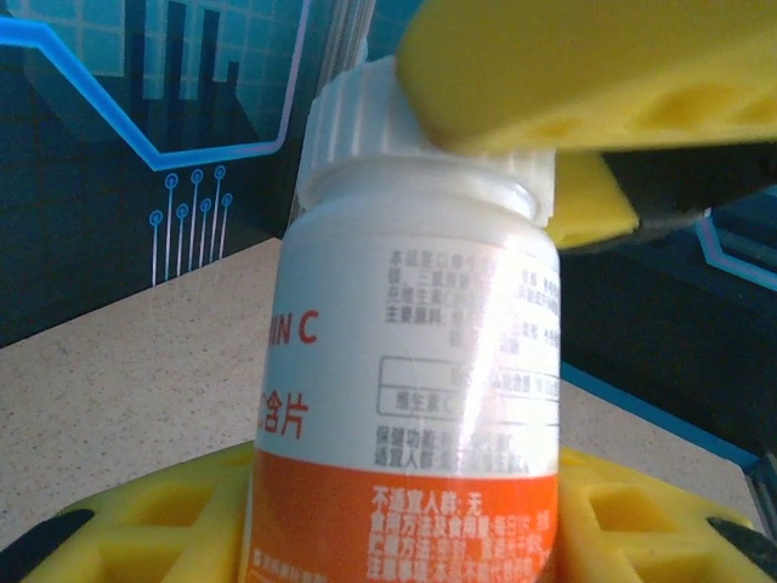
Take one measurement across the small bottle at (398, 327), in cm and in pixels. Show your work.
Real size ≈ 3.9 cm
Endpoints: (272, 315), (557, 343)
Size in the image = √((557 - 272)² + (343 - 315)²) = 286 px
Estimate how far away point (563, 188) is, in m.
0.110
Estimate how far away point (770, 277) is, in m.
0.545
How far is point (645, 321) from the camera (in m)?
0.617
